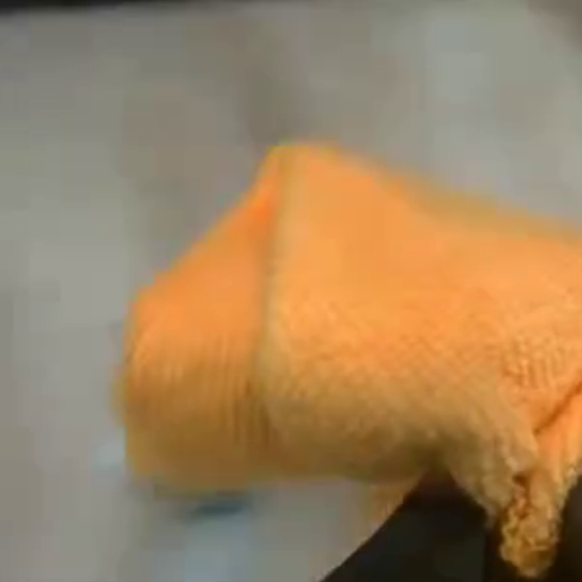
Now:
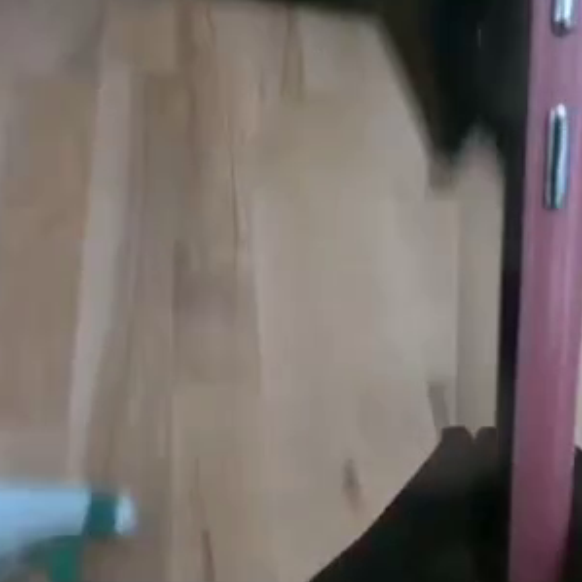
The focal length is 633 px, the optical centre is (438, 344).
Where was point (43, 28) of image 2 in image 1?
[158, 74]
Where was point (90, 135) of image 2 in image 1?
[220, 144]
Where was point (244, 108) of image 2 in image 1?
[331, 91]
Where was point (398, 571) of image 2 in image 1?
on the gripper
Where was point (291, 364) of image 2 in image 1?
hidden
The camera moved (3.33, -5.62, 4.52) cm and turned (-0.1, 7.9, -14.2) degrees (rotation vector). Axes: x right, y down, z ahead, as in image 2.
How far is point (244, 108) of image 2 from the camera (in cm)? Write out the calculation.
Same point in image 1: (331, 91)
Lens distortion: small
Without the rotation = (331, 91) rotated by (0.1, -7.9, 14.2) degrees = (308, 53)
Disparity in x = 308 - 244 = 64 px
Pixels from centre = 308 - 438 = -130 px
Depth = (focal length * move right - pixels from centre * move ahead) / disparity = (633 * 3.33 - (-130) * 4.52) / 64 = (2107.89 - (-587.6)) / 64 = 2695.49 / 64 = 42.1 cm
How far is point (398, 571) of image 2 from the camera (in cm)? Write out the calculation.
Same point in image 1: it moves with the camera, so can't triangulate
Depth: about 6.0 cm
